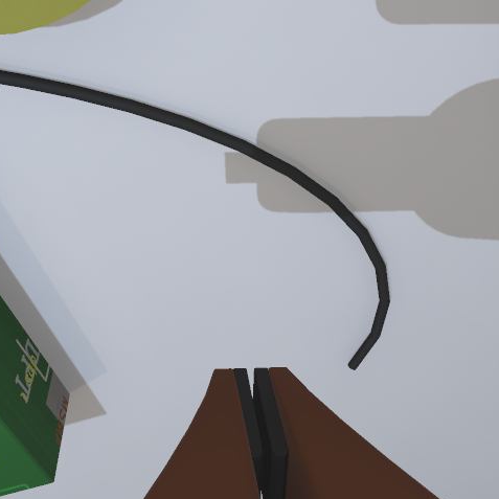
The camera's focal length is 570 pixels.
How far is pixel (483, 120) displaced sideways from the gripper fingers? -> Maybe 4 in to the right.
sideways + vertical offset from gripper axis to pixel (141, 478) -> Needs 1 in to the left and 7 in down to point at pixel (141, 478).
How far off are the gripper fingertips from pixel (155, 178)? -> Distance is 6 in.
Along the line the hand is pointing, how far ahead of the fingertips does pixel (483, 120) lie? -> Still 5 in.
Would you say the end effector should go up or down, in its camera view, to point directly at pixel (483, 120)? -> Up, as the camera sees it.
